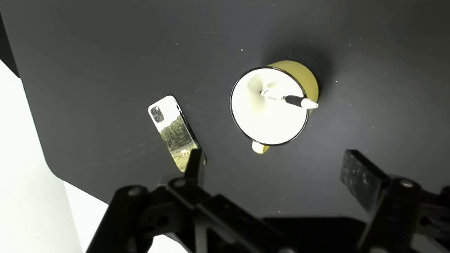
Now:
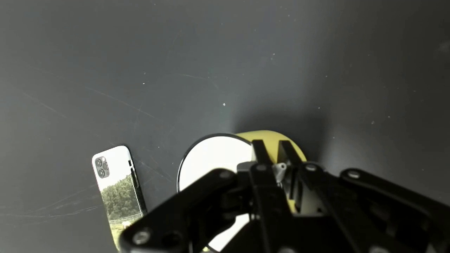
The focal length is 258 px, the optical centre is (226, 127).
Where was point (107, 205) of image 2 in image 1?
[166, 141]
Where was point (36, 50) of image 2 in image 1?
[81, 31]
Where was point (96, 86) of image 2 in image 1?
[139, 53]
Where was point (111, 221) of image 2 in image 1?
[172, 152]
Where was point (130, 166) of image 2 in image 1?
[178, 110]
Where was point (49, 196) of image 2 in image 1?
[119, 144]
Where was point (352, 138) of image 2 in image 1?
[337, 59]
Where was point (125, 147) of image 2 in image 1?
[171, 96]
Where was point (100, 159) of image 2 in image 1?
[154, 108]
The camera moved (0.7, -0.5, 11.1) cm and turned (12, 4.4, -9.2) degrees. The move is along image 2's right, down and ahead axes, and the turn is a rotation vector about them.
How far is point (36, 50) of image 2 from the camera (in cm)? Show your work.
Same point in image 1: (81, 31)
Lens distortion: small
Without the rotation = (81, 31) rotated by (-12, -4.4, 9.2) degrees = (77, 63)
Parallax in x = 77 - 36 = 41 px
Pixels from centre = 77 - 226 = -149 px
Depth = (focal length × move right - pixels from centre × move ahead) / parallax = (258 × 0.7 - (-149) × 11.1) / 41 = (180.6 - (-1653.9)) / 41 = 1834.5 / 41 = 44.7 cm
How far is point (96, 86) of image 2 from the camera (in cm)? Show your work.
Same point in image 1: (139, 53)
Lens distortion: small
Without the rotation = (139, 53) rotated by (-12, -4.4, 9.2) degrees = (129, 93)
Parallax in x = 129 - 96 = 33 px
Pixels from centre = 129 - 226 = -97 px
Depth = (focal length × move right - pixels from centre × move ahead) / parallax = (258 × 0.7 - (-97) × 11.1) / 33 = (180.6 - (-1076.7)) / 33 = 1257.3 / 33 = 38.1 cm
